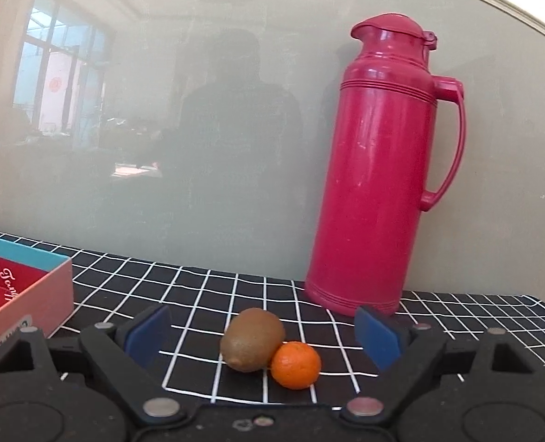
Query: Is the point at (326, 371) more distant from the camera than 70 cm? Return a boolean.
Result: false
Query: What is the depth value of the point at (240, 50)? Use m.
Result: approx. 0.454 m
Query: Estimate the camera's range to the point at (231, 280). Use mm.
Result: approx. 453 mm
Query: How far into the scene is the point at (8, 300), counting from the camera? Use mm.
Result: approx. 272 mm
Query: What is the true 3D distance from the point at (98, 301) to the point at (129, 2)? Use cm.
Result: approx. 44.4 cm
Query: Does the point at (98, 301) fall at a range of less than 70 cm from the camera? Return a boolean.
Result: true
